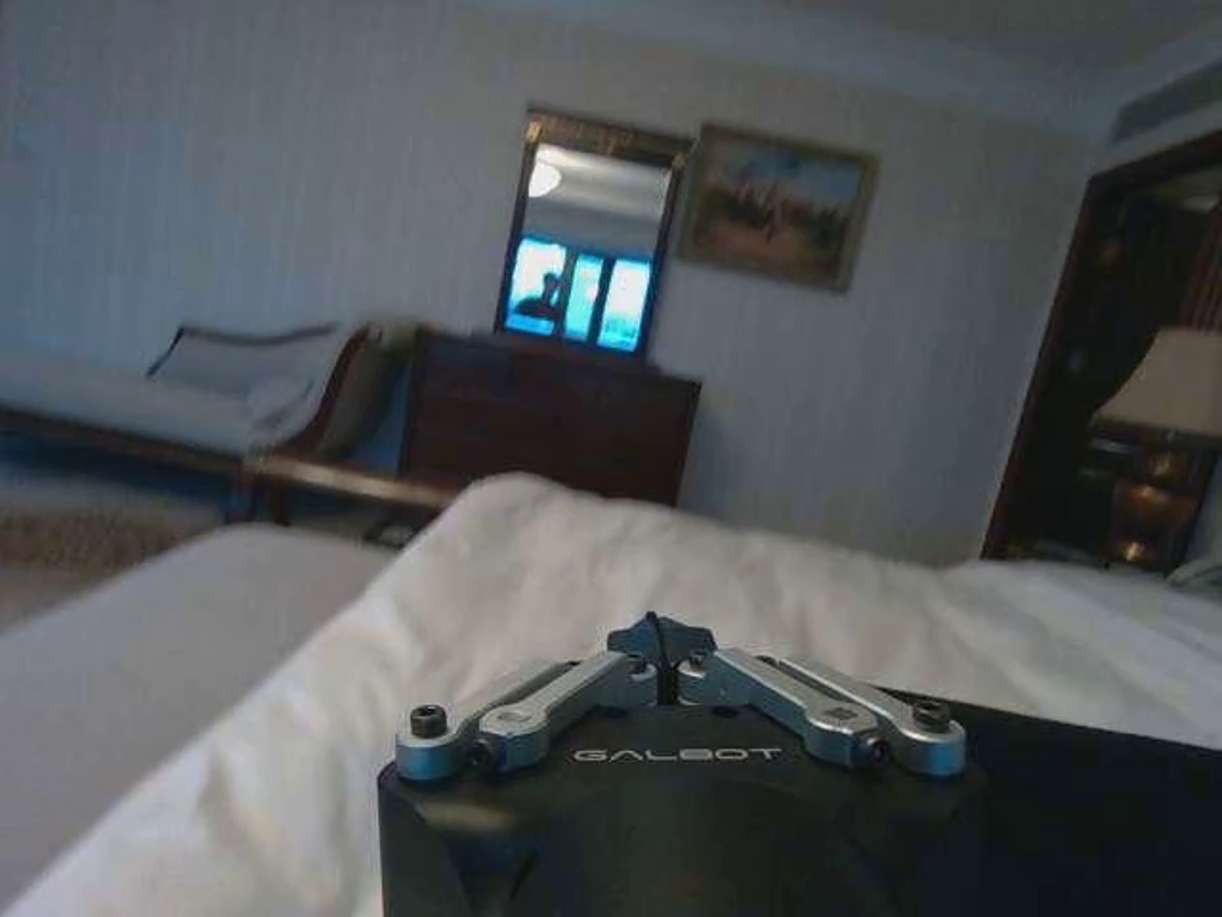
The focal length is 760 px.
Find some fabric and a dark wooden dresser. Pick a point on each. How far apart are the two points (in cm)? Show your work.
Fabric: at (256, 822), depth: about 43.1 cm
Dark wooden dresser: at (499, 402), depth: about 301.0 cm
Gap across the image: about 53.2 cm
Depth gap = 301.0 - 43.1 = 257.9 cm
Distance = sqrt(gap across the image^2 + depth gap^2) = sqrt(53.2^2 + 257.9^2) = 263.3 cm
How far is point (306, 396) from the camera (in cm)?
282.6
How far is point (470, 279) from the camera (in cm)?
341.5
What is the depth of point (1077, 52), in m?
3.10
